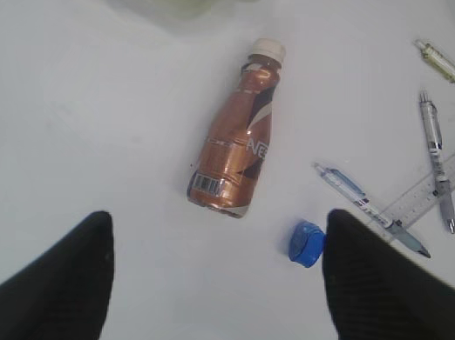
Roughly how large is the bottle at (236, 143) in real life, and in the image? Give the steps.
Physical size ≈ 16.1 cm
Opposite edges: (214, 209), (271, 41)
Size in pixels = sqrt((271 - 214)^2 + (209 - 41)^2) = 177 px
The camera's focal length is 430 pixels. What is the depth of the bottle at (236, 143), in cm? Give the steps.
Distance from the camera = focal length * physical size / size in pixels = 430 * 16.1 / 177 = 39.1 cm
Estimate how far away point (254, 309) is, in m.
0.411
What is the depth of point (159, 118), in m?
0.414
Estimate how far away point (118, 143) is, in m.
0.407
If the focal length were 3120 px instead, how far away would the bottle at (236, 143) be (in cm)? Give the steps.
Distance from the camera = focal length * physical size / size in pixels = 3120 * 16.1 / 177 = 283.8 cm
